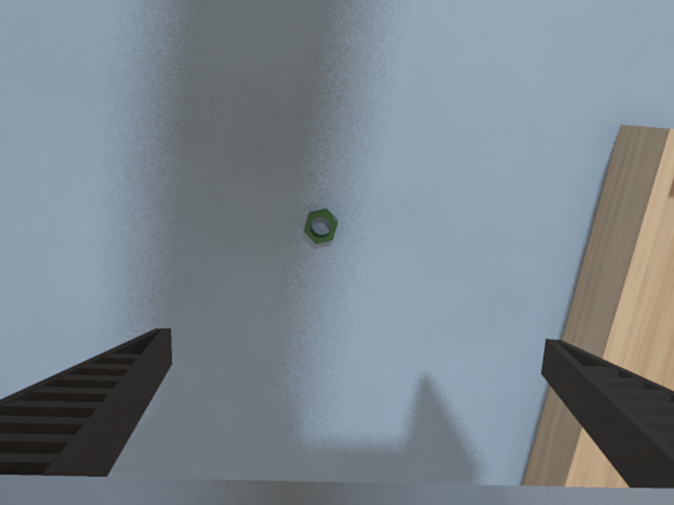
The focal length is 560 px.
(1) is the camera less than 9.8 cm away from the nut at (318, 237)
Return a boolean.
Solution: False
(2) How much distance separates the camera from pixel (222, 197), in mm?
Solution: Roughly 237 mm.
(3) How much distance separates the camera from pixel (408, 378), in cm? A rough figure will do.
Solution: Roughly 25 cm.
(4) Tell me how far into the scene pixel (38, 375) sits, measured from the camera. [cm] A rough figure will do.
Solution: Roughly 26 cm.
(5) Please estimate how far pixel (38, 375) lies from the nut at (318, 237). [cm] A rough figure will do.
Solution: Roughly 15 cm.
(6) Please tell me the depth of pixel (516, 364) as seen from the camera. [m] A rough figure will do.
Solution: Roughly 0.25 m.
